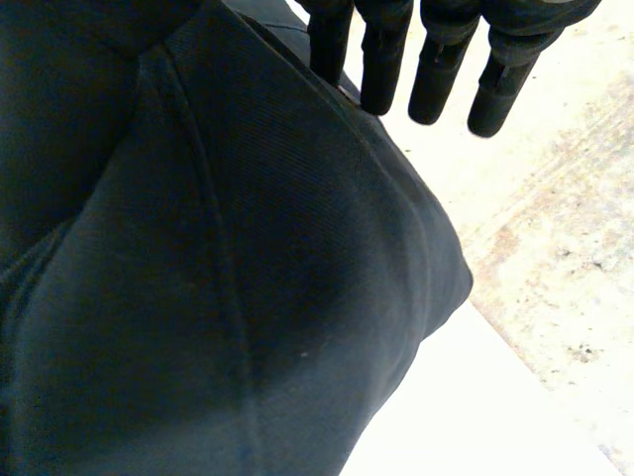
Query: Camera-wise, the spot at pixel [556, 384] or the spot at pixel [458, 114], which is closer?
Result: the spot at pixel [556, 384]
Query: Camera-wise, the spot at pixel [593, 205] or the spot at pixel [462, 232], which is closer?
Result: the spot at pixel [593, 205]
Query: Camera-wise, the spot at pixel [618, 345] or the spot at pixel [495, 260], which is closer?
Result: the spot at pixel [618, 345]
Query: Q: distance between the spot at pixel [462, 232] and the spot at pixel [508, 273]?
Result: 9.6 centimeters
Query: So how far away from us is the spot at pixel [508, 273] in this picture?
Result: 59.5 centimeters
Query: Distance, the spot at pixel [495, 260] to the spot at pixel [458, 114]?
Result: 26.4 centimeters
